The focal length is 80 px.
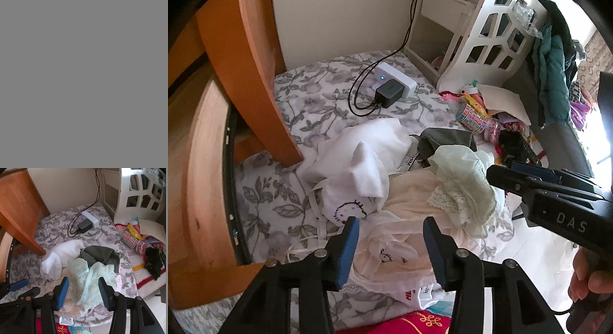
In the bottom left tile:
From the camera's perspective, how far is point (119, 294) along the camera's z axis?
0.074 meters

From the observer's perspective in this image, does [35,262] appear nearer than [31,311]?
No

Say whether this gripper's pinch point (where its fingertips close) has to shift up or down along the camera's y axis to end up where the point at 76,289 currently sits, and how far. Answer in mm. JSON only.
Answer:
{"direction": "down", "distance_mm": 29}

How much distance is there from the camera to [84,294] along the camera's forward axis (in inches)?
4.90

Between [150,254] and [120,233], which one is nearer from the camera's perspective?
[150,254]

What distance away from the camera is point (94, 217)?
0.361 meters

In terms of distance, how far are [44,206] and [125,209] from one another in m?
0.527

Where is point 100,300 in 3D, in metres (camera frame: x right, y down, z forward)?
(0.036, 0.099, 0.134)

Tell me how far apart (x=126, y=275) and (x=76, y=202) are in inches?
21.83

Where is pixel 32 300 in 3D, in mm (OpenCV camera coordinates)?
(-54, 51, 58)

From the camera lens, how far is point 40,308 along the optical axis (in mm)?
55

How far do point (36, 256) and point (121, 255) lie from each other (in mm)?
421

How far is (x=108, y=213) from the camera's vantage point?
0.462m

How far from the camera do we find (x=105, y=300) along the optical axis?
0.073 m

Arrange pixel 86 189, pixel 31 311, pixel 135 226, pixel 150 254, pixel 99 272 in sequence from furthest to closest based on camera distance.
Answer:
1. pixel 86 189
2. pixel 135 226
3. pixel 150 254
4. pixel 99 272
5. pixel 31 311

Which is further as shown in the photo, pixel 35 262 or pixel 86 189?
pixel 86 189

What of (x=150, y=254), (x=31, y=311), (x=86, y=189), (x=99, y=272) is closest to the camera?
(x=31, y=311)

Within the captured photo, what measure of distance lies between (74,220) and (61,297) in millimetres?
439

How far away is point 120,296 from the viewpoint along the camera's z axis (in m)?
0.070

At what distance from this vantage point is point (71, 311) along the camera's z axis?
15.5cm

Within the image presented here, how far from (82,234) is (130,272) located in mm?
283

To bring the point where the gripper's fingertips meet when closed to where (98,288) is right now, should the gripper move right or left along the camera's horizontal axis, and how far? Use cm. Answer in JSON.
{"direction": "right", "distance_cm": 2.9}

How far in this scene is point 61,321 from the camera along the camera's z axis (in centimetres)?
17.6

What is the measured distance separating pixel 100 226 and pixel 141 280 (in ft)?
1.062

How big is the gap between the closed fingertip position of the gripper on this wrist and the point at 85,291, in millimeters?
25

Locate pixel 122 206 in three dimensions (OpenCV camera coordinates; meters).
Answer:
(0.177, -0.205, 0.281)

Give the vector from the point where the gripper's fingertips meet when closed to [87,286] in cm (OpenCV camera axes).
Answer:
(0.8, 1.8, 0.8)
